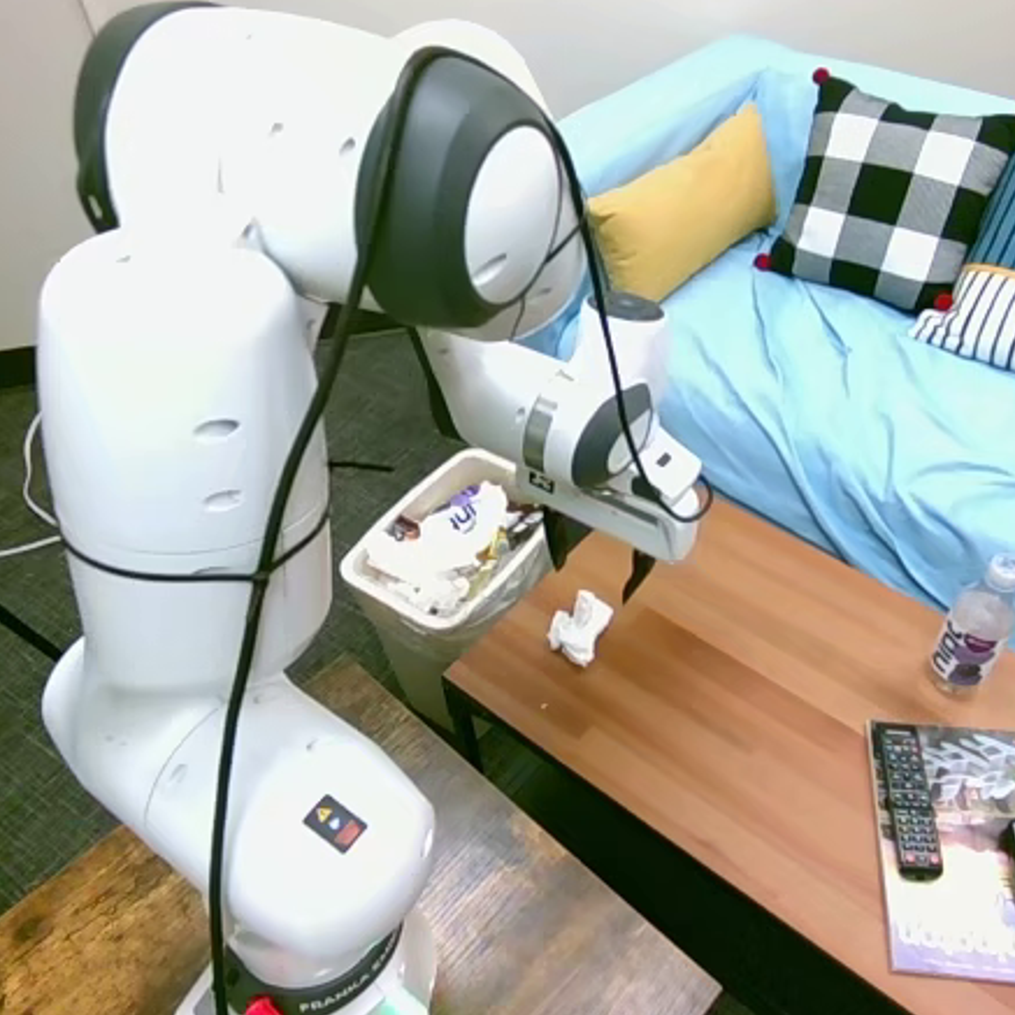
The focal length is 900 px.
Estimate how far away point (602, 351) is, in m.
0.754
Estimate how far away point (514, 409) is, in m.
0.747
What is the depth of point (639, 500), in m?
0.869
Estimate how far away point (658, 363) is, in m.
0.796
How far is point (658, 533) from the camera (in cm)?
89.4
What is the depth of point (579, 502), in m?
0.933
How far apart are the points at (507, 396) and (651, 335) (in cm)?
13.5
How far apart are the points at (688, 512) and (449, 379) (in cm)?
27.5
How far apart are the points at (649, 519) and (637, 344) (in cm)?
19.7
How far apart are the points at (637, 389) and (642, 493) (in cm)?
12.6
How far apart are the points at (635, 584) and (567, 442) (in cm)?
27.6
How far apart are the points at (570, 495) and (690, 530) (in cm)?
13.2
